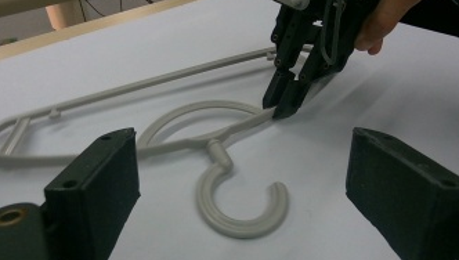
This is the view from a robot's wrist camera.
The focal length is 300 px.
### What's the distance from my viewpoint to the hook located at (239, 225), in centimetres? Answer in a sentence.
From the lens, the hook located at (239, 225) is about 20.1 cm away.

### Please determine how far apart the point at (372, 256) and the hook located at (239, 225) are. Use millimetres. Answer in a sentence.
Measured in 3D, the distance from the point at (372, 256) to the hook located at (239, 225) is 85 mm.

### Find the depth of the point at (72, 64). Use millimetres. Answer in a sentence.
In camera coordinates, the point at (72, 64) has a depth of 356 mm.

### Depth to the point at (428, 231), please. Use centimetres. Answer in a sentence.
In this image, the depth of the point at (428, 231) is roughly 7.1 cm.

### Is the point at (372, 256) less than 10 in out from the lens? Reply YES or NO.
YES.

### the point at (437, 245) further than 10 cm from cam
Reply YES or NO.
NO.

